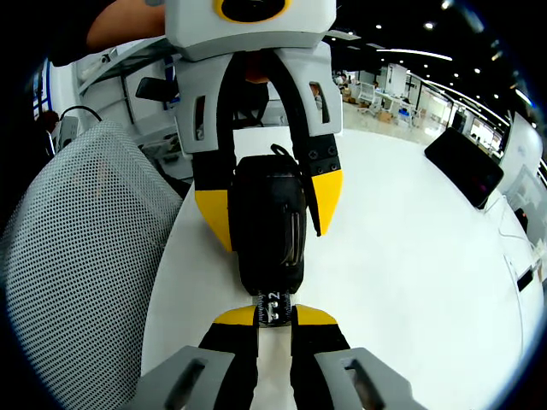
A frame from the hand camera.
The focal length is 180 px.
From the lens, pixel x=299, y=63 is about 0.075 meters away.
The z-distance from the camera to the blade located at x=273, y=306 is 0.118 meters.
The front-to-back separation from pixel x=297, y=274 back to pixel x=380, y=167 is 0.158 meters.
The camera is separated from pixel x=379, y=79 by 3.010 meters.
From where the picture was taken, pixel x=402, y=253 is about 0.158 meters away.
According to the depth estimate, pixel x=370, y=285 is 0.137 meters from the camera.
